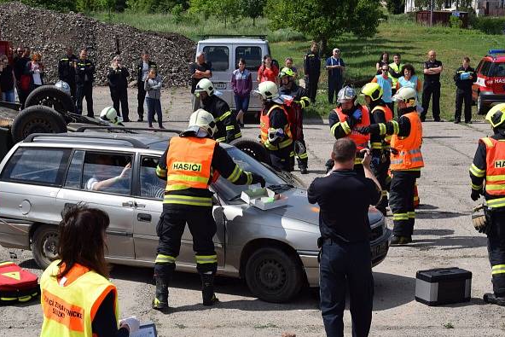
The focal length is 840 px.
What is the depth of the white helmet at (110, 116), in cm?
1255.5
